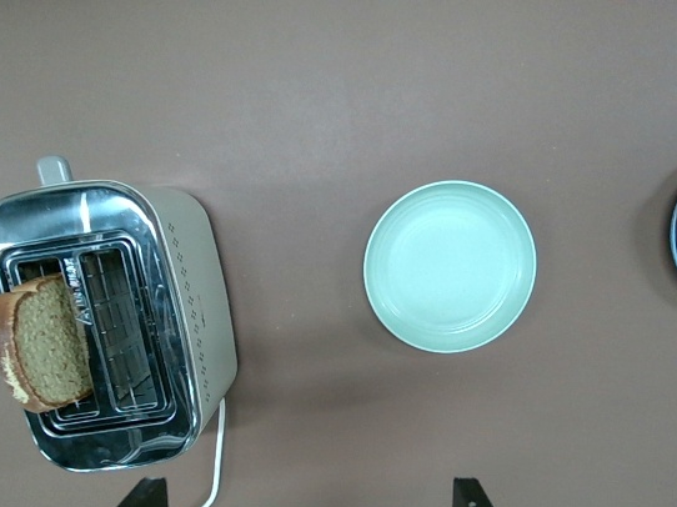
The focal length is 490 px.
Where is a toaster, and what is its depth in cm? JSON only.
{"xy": [134, 255], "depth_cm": 39.3}
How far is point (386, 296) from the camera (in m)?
0.573
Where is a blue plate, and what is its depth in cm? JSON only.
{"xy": [451, 250], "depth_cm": 56.9}
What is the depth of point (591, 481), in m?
0.632
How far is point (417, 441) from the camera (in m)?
0.619
